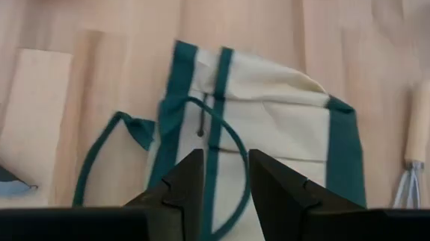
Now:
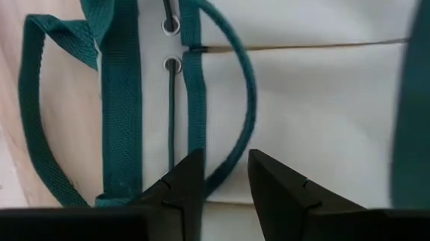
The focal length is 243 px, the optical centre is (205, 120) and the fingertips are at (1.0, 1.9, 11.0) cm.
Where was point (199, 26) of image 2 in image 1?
[219, 136]
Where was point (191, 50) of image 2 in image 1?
[210, 151]
